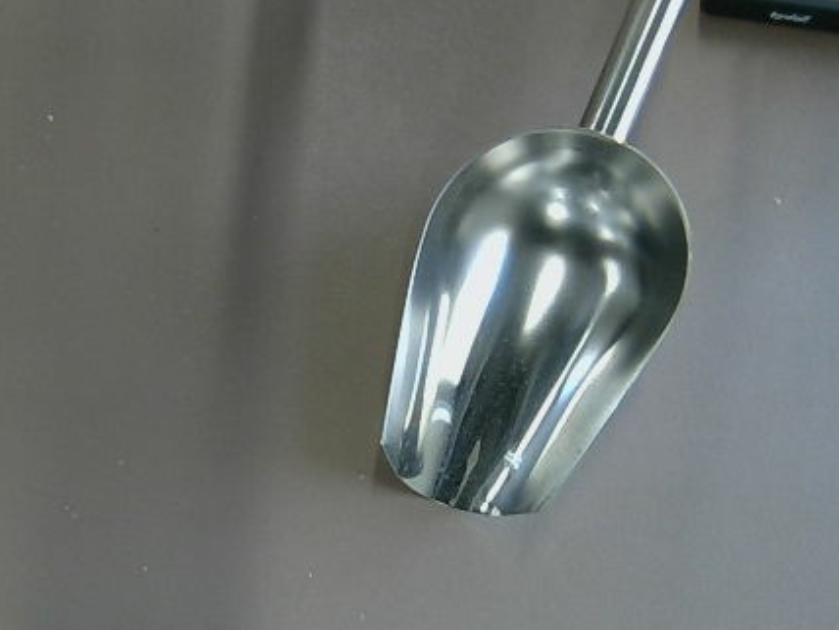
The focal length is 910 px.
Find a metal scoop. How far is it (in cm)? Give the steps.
Location: (540, 318)
Edges: (442, 192), (687, 273)
Apparent size = √((687 - 442)² + (273 - 192)²) = 258 px
Physical size ≈ 9.5 cm
Depth = focal length · physical size / apparent size = 910 · 9.5 / 258 = 33.5 cm
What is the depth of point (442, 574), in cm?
36.8
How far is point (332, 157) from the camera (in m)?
0.375
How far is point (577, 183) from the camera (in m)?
0.342
